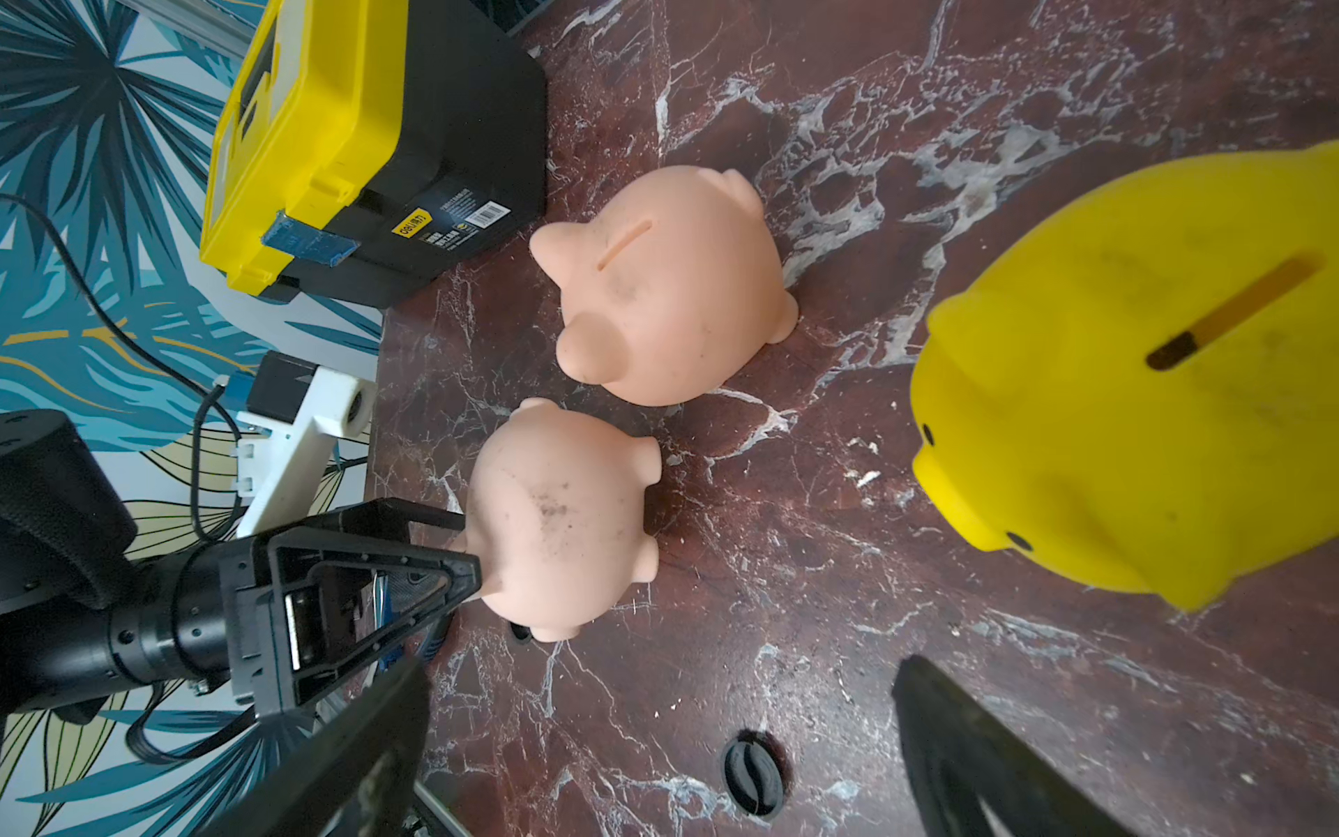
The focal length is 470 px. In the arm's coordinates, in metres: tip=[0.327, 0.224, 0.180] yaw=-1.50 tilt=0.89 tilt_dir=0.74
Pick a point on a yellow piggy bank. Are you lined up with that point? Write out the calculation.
Yellow piggy bank: at (1127, 376)
Going straight down, the gripper lands at: (875, 583)
Offset right in the image ≈ 0.083 m
Offset up in the image ≈ 0.060 m
Image right, in the arm's axes = (cos(yaw), sin(yaw)) = (cos(-1.50), sin(-1.50)) = (0.071, -0.997)
Image up, in the arm's axes = (-sin(yaw), cos(yaw)) = (0.997, 0.071)
Move = offset right × image right + offset up × image up = 0.083 × (0.071, -0.997) + 0.060 × (0.997, 0.071) = (0.066, -0.078) m
New position = tip + move = (0.327, 0.224) + (0.066, -0.078) = (0.393, 0.146) m
Length of the move = √(0.066² + (-0.078)²) = 0.102 m
Lined up (within 0.02 m)? 0.102 ≥ 0.02, so no
